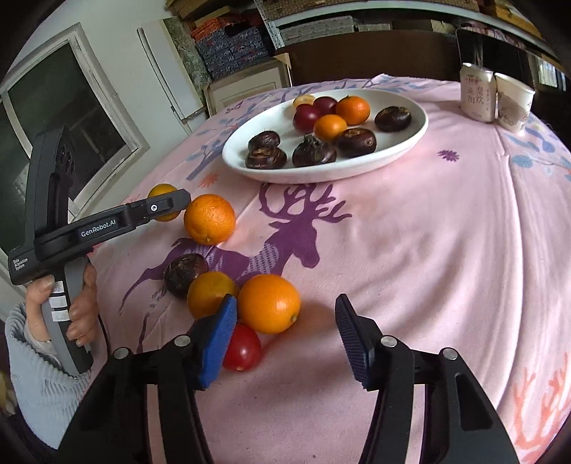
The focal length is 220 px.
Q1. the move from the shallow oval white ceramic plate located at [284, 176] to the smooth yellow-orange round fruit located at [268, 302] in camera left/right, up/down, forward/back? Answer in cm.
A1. left: 1 cm, down: 9 cm, back: 6 cm

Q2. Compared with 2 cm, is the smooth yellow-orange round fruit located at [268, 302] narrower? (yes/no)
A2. no

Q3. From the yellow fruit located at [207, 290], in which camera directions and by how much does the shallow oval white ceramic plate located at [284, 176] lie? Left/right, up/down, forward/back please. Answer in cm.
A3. right: 5 cm, up: 9 cm, forward: 5 cm

